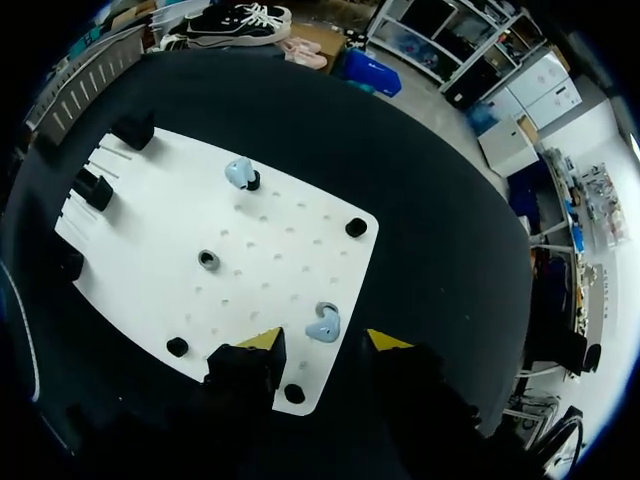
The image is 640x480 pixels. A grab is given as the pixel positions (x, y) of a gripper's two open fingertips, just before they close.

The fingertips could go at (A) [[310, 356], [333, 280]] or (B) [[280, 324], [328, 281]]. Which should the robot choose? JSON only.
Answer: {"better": "A", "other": "slips"}

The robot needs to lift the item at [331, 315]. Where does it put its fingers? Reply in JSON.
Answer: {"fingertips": [[300, 298], [338, 340]]}

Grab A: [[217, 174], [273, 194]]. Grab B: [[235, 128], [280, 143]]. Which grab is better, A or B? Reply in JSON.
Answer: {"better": "A", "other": "misses"}

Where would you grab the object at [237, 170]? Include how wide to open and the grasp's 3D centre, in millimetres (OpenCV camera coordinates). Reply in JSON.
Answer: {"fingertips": [[219, 177], [269, 194]], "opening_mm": 38, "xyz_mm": [-54, -44, 128]}

